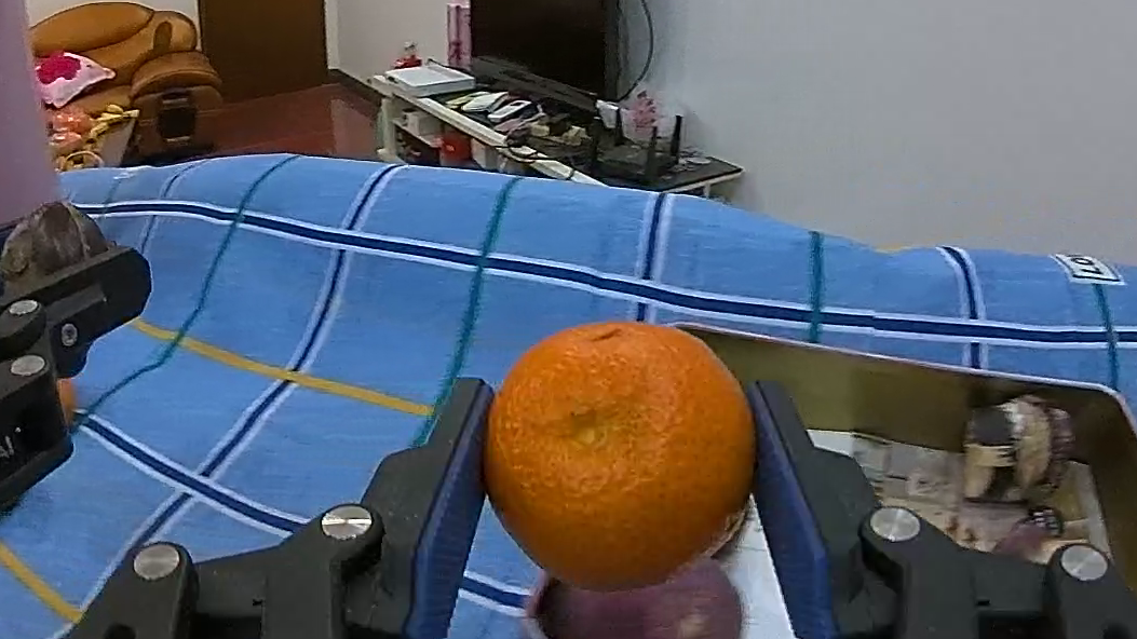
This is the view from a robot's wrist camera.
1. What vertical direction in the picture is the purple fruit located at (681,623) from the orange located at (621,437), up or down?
down
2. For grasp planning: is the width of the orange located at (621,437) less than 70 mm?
yes
